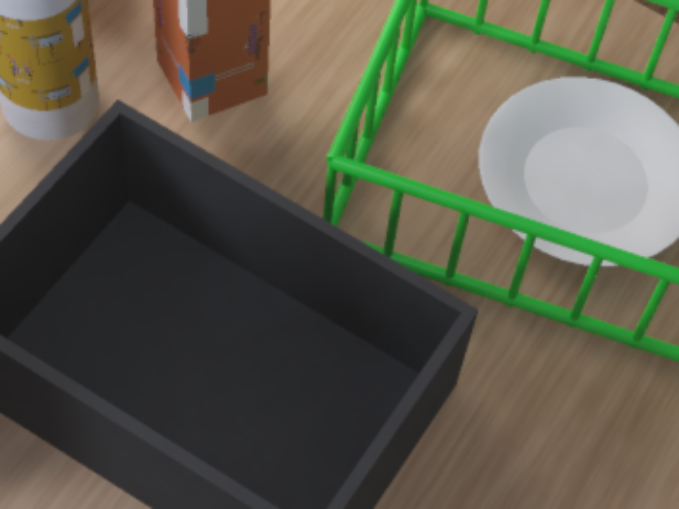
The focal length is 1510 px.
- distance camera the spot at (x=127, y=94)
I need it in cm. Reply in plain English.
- The spot at (x=127, y=94) has a depth from the camera of 124.4 centimeters.
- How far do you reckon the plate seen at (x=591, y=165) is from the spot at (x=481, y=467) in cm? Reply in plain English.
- A string stretched from the plate seen at (x=591, y=165) to the spot at (x=481, y=467) would measure 28.5 centimeters.
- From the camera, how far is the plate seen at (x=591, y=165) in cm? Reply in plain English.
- By my estimate, the plate seen at (x=591, y=165) is 123.4 centimeters from the camera.
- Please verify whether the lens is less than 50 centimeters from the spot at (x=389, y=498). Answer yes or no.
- No.
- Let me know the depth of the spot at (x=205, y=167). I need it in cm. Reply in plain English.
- From the viewpoint of this photo, the spot at (x=205, y=167) is 107.8 centimeters away.
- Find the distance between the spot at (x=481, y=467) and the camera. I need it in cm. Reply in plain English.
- The estimated depth of the spot at (x=481, y=467) from the camera is 109.9 centimeters.
